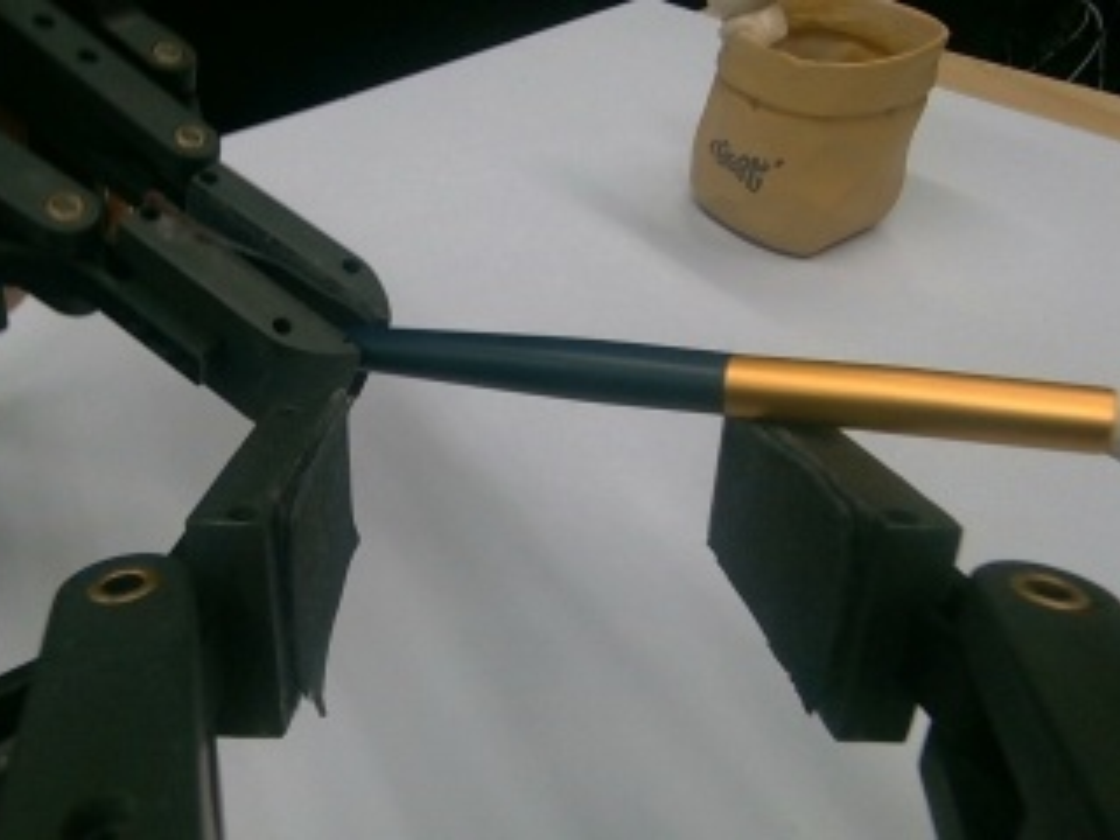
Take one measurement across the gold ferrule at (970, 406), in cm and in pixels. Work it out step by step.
Real span ≈ 3.9 cm
Edge pixels: (725, 383), (1115, 421)
Span in the image = √((1115 - 725)² + (421 - 383)²) = 392 px
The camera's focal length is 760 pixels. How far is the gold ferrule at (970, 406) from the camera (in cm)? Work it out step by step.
Depth = focal length · real span / span in the image = 760 · 3.9 / 392 = 7.6 cm
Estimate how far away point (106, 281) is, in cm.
11.8
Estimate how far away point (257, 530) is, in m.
0.065
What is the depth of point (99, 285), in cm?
11.7
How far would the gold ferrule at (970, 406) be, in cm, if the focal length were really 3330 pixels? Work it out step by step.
Depth = focal length · real span / span in the image = 3330 · 3.9 / 392 = 33.1 cm
